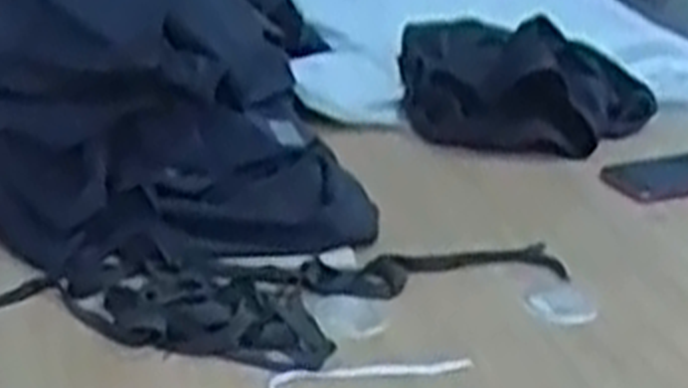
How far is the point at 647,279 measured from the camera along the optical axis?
1242 mm

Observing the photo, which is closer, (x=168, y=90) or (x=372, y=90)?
(x=168, y=90)

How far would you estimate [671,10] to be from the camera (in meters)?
2.879

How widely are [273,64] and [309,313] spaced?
34.3cm

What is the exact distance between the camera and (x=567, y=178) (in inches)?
56.45

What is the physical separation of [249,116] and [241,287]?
0.215m

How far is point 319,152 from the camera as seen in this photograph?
1275 millimetres

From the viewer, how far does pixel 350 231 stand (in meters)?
1.212

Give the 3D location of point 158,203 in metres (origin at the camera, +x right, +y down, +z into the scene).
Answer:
(-0.158, 0.008, 1.171)

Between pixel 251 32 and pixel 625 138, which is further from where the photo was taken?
pixel 625 138

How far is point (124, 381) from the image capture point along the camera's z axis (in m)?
1.003

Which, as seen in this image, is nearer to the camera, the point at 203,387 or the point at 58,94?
the point at 203,387

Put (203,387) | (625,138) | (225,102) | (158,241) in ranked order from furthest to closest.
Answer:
(625,138), (225,102), (158,241), (203,387)

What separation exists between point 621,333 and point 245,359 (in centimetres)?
32.6

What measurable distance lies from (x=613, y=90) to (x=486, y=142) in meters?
0.151

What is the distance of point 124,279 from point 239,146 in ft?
0.550

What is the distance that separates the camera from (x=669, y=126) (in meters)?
1.582

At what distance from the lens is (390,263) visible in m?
1.203

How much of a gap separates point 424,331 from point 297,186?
18.4 centimetres

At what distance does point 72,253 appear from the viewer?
3.702 ft

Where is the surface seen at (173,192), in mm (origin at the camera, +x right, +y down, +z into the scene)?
(-147, -2, 1186)

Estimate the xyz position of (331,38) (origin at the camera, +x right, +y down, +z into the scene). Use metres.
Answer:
(-0.016, -0.189, 1.689)

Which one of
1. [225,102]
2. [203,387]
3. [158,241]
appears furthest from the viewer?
[225,102]
